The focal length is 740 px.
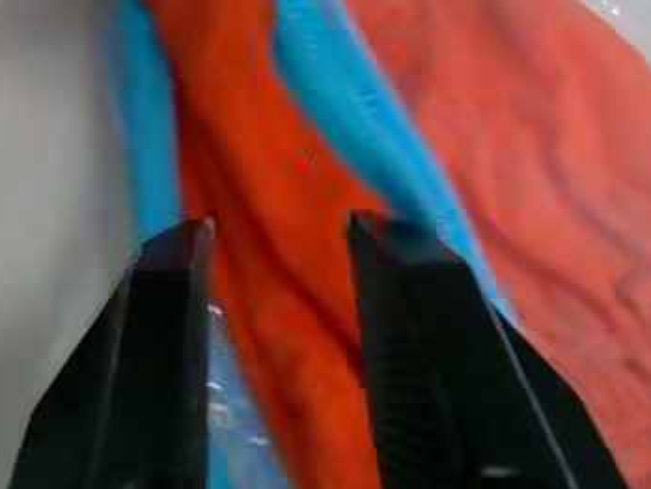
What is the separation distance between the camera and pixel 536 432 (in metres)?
0.065

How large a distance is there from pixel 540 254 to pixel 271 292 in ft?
0.268

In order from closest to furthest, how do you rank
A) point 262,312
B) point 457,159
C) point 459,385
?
point 459,385
point 262,312
point 457,159

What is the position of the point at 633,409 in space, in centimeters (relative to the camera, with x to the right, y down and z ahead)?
(7.1, 3.8, 18.3)

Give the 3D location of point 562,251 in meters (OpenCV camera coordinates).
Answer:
(0.060, 0.001, 0.196)

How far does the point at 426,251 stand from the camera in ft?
0.270

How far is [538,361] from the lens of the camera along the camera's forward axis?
72 millimetres

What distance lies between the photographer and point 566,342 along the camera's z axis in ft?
0.625

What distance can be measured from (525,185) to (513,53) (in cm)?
4.4

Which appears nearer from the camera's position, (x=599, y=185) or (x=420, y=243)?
(x=420, y=243)

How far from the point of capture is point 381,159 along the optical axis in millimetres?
94

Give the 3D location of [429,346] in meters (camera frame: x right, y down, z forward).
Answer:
(0.009, 0.009, 0.069)

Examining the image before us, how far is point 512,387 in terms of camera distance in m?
0.068

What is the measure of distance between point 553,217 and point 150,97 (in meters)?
0.109

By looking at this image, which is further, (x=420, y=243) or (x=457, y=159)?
(x=457, y=159)

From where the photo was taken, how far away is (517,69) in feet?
0.712

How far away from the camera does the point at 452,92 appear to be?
201mm

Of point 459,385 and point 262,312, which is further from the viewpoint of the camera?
point 262,312

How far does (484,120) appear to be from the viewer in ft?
0.667

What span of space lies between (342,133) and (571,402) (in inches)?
1.72

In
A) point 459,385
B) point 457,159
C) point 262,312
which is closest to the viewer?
point 459,385

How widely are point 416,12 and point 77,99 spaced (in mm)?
99

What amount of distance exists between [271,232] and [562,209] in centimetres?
9.4
